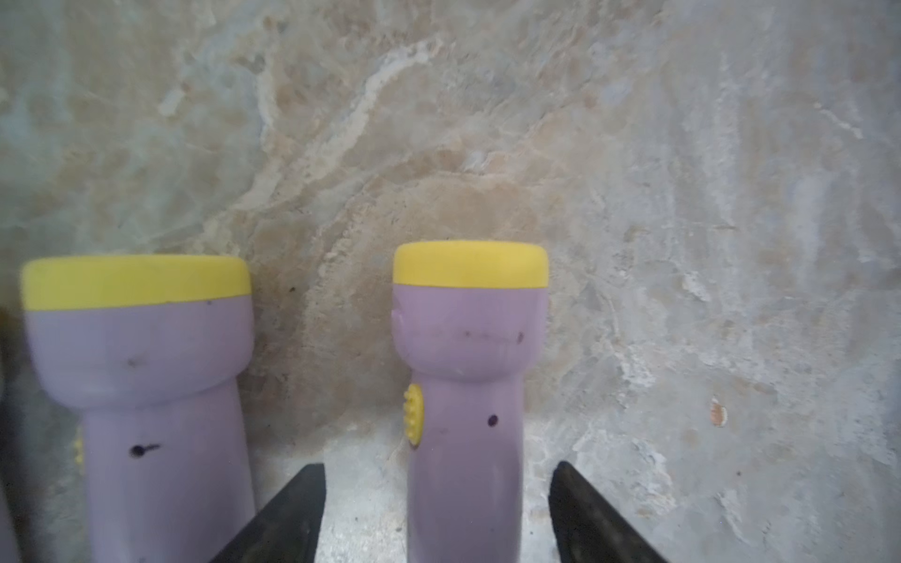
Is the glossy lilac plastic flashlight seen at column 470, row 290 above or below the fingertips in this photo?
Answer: above
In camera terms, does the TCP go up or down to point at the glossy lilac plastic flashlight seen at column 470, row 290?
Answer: up
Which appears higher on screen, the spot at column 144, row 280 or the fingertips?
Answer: the spot at column 144, row 280
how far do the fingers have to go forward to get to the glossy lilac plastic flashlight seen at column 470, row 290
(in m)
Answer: 0.007
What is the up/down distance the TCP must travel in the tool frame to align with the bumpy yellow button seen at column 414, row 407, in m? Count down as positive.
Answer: -0.022
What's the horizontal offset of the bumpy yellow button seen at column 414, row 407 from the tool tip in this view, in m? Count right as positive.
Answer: -0.007
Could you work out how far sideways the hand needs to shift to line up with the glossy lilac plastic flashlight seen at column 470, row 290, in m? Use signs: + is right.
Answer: 0.008
